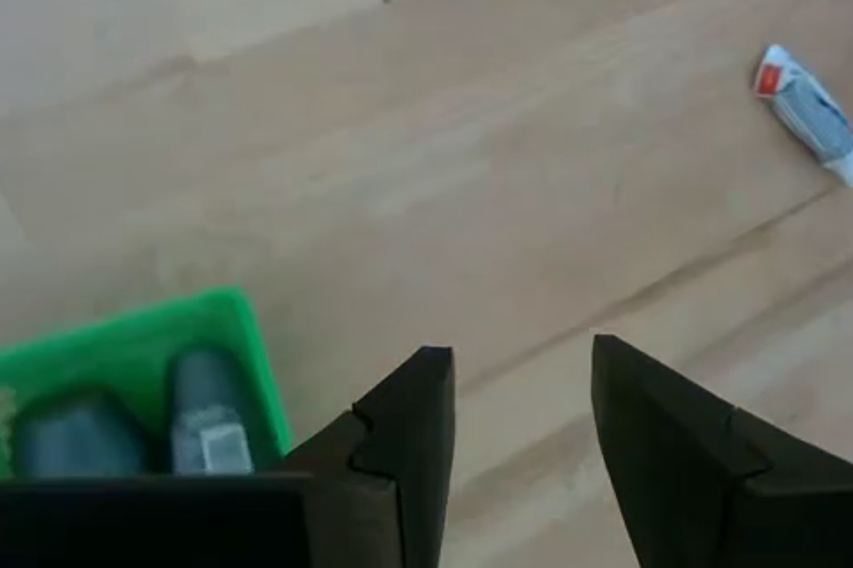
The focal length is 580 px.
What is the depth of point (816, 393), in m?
0.36
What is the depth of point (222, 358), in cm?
24.3
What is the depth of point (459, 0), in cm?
28.6
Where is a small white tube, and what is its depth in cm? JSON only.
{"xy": [786, 84], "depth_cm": 32.9}
